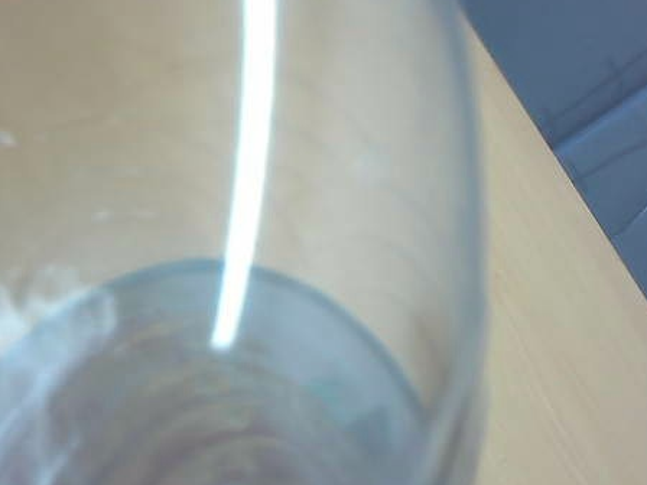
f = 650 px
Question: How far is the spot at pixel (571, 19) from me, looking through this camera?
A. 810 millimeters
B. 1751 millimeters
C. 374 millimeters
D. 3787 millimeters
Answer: B.

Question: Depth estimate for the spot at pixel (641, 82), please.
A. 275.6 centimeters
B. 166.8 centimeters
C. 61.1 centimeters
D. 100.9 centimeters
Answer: B.

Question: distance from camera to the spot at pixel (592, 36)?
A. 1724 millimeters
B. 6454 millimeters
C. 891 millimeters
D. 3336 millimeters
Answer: A.

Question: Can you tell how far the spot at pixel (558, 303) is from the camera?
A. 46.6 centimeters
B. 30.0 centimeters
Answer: A.

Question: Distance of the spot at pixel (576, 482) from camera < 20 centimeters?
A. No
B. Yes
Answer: A.

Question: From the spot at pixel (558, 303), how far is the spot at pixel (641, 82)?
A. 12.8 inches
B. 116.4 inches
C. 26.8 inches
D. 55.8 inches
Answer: D.

